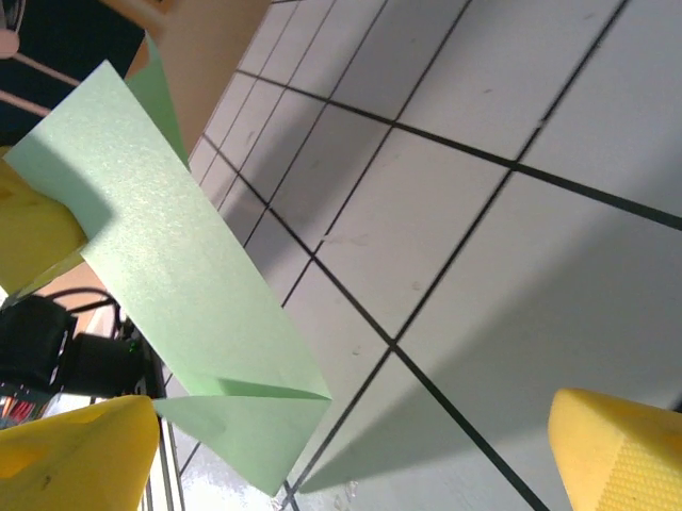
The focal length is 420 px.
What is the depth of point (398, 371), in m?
0.20
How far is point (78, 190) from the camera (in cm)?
13.1
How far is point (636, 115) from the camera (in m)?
0.15
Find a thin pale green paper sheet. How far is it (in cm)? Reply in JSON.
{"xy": [162, 250], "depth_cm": 13.3}
